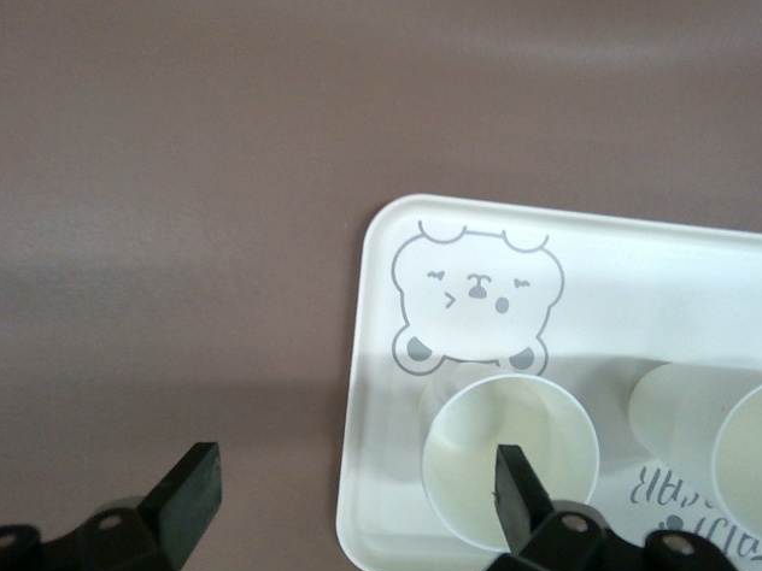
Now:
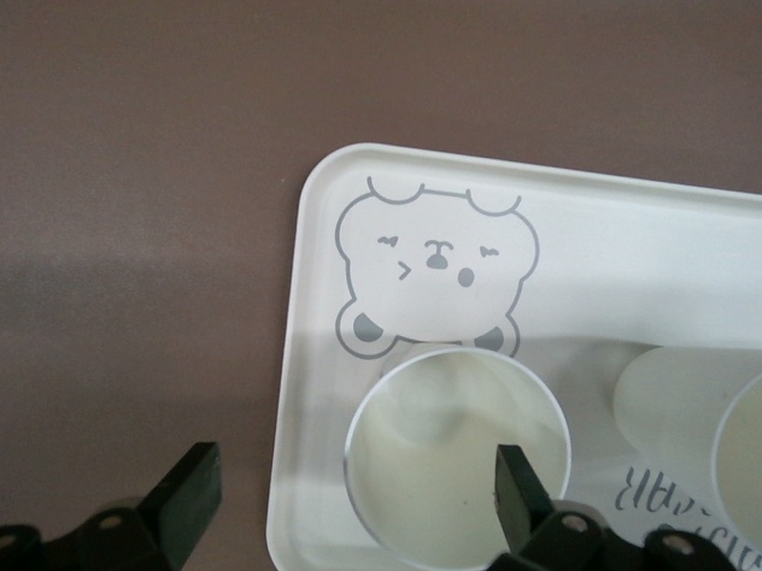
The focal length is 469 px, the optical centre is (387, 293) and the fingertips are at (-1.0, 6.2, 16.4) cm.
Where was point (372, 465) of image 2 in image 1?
[423, 464]
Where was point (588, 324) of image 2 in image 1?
[607, 344]
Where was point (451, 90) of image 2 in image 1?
[489, 146]
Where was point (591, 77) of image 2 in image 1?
[608, 133]
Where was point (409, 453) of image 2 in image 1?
[454, 454]
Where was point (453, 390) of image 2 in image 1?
[493, 403]
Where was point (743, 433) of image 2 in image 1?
[740, 437]
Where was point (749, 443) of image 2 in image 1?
[745, 447]
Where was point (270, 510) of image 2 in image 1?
[339, 503]
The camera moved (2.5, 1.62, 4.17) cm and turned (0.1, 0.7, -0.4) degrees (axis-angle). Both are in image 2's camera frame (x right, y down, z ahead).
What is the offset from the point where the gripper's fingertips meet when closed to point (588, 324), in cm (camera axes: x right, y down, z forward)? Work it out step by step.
Same point in image 1: (607, 344)
Lens distortion: small
With the camera's turn undone = (607, 344) rotated by (-0.1, -0.7, 0.4) degrees = (600, 346)
Parallax in y = 346 - 324 = 22 px
Pixels from centre = 346 - 293 = 53 px
Depth = (focal length * move down - pixels from centre * move ahead) / parallax = (469 * 1.62 - 53 * 4.17) / 22 = (759.78 - 221.01) / 22 = 538.77 / 22 = 24.5 cm
Right of the camera = (x - centre x) * depth / focal length = (588 - 387) * 24.5 / 469 = 10.5 cm
Down from the camera = (y - centre y) * depth / focal length = (324 - 293) * 24.5 / 469 = 1.6 cm
From the fingertips = (right, down, depth) - fingertips = (10.5, 1.6, 24.5) - (-1.0, 6.2, 16.4) = (11.5, -4.6, 8.1) cm
Is that point where the fingertips would close? no
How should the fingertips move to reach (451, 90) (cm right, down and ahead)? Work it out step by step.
Same point in image 1: (489, 146)
Lens distortion: small
With the camera's turn undone = (489, 146) rotated by (-0.1, -0.7, 0.4) degrees = (484, 148)
Parallax in y = 148 - 90 = 58 px
Pixels from centre = 148 - 293 = -145 px
Depth = (focal length * move down - pixels from centre * move ahead) / parallax = (469 * 1.62 - (-145) * 4.17) / 58 = (759.78 - (-604.65)) / 58 = 1364.43 / 58 = 23.5 cm
Right of the camera = (x - centre x) * depth / focal length = (451 - 387) * 23.5 / 469 = 3.2 cm
Down from the camera = (y - centre y) * depth / focal length = (90 - 293) * 23.5 / 469 = -10.2 cm
From the fingertips = (right, down, depth) - fingertips = (3.2, -10.2, 23.5) - (-1.0, 6.2, 16.4) = (4.2, -16.4, 7.1) cm
Is that point where the fingertips would close? no
